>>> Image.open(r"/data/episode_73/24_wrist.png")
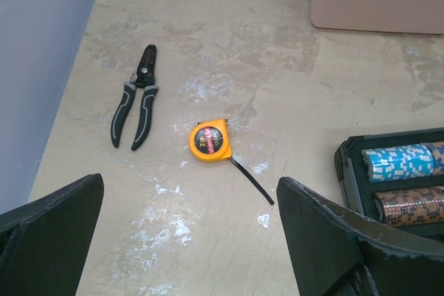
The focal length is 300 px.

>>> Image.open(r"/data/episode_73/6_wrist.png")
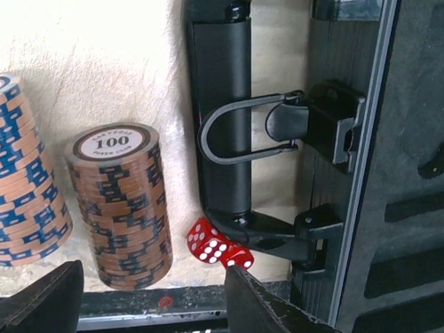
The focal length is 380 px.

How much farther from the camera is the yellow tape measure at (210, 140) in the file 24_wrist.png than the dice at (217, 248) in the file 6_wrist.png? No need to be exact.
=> 20 cm
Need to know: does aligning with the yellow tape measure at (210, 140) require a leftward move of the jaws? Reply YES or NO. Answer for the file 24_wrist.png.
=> NO
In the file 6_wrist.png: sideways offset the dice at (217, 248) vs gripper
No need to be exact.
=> Right 3 cm
